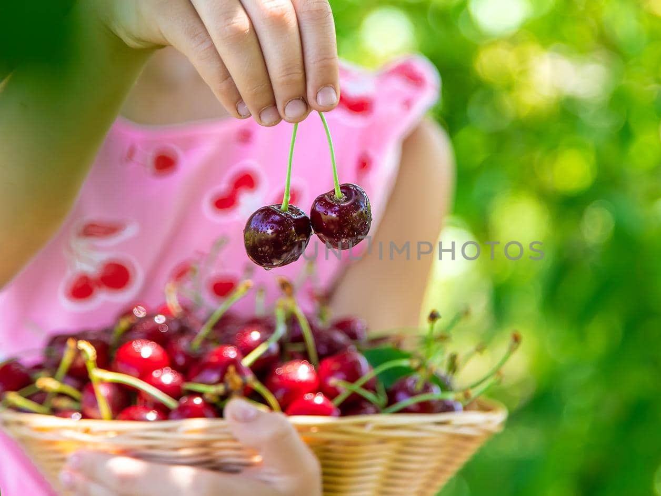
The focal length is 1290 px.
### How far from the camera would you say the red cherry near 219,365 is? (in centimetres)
Around 57.4 cm.

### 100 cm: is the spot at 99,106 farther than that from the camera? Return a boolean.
False

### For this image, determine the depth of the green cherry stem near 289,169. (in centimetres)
Around 41.5 cm.

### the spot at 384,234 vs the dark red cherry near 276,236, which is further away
The spot at 384,234.

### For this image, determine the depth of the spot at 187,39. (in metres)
Around 0.399 m.

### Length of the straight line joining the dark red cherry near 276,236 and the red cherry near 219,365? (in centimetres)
Around 17.5 cm.

